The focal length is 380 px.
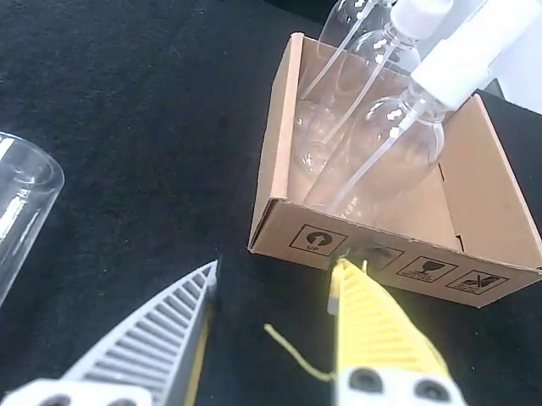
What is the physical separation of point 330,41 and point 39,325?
0.230 metres

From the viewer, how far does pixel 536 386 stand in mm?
214

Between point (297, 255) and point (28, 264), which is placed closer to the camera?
point (28, 264)

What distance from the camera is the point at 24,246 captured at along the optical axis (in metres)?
0.174

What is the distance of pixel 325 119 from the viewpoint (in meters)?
0.281

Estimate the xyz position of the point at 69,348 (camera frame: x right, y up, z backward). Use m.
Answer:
(-0.081, -0.063, -0.161)

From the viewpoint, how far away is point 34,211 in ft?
0.577

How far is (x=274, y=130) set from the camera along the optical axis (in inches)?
8.87

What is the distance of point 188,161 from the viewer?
0.765 feet

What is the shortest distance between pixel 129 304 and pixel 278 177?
0.091m

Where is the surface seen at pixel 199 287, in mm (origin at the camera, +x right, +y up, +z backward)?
(-18, -26, -111)

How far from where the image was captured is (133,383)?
0.075m

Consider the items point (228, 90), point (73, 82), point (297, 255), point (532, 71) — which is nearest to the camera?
point (297, 255)

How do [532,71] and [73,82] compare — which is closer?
[73,82]

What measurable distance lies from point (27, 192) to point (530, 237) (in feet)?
0.832

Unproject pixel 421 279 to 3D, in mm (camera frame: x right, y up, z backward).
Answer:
(89, -45, -215)

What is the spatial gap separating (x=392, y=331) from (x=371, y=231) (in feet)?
0.315

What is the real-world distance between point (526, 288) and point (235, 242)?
0.643 feet

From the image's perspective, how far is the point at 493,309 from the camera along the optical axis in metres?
0.236

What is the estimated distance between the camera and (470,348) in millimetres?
216

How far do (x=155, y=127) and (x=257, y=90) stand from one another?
8.7cm

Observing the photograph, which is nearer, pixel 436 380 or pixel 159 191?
pixel 436 380

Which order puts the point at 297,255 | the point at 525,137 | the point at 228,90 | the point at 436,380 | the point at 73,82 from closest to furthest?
the point at 436,380 → the point at 297,255 → the point at 73,82 → the point at 228,90 → the point at 525,137
